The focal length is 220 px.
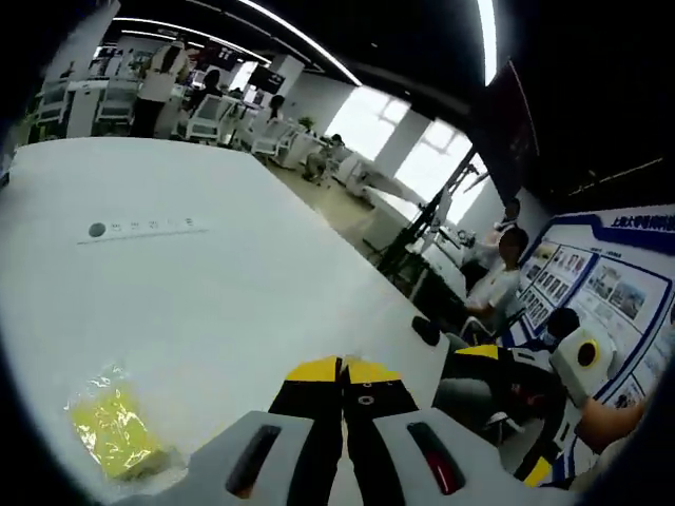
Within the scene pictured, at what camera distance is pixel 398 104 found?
4.31 meters

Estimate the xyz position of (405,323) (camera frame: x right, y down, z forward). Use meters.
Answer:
(0.168, 0.184, 0.553)

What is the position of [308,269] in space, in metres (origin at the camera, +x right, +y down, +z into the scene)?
(-0.076, 0.037, 0.512)

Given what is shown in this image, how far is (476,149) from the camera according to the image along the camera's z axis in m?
0.55

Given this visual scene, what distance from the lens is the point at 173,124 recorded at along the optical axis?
181.8 centimetres

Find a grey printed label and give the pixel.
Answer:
(137, 226)

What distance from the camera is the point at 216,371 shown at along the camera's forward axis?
21.8 centimetres

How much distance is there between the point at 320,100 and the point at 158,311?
6.64m

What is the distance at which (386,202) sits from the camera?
6.744 feet

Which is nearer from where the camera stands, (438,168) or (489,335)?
(489,335)

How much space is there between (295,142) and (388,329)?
152.12 inches

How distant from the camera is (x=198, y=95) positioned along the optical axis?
170.2cm

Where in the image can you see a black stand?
(423, 237)

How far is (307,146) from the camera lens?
3974 mm

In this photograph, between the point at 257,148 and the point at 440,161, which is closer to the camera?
the point at 257,148

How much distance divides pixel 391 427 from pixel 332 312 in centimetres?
39.9

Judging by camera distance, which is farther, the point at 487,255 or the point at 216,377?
the point at 487,255

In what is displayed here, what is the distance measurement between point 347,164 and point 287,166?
4.752 feet

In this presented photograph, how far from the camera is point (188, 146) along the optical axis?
671mm
